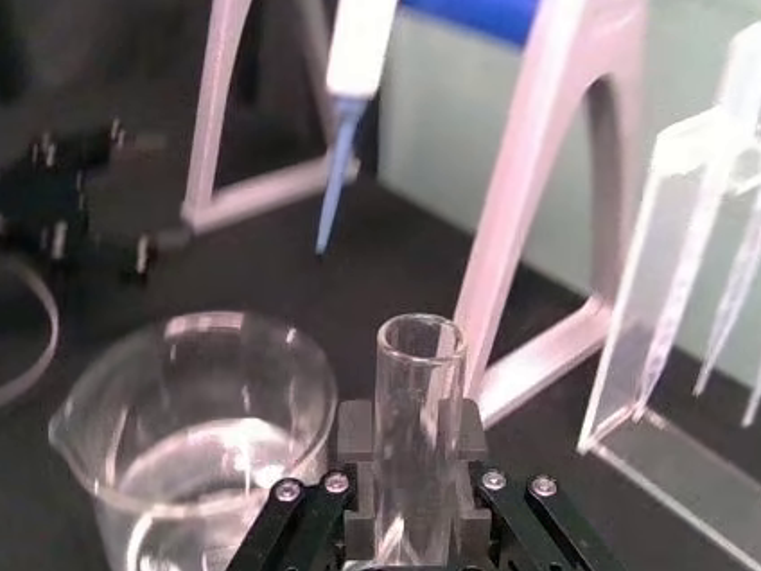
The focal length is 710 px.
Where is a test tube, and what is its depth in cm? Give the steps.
Location: (413, 487)
Endpoints: (373, 438), (456, 441)
Size in the image = √((456 - 373)² + (441 - 438)²) = 83 px
Physical size ≈ 1.7 cm
Depth = focal length × physical size / size in the image = 710 × 1.7 / 83 = 14.5 cm
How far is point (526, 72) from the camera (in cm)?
31.1
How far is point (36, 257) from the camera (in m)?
0.376
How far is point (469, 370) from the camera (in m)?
0.362
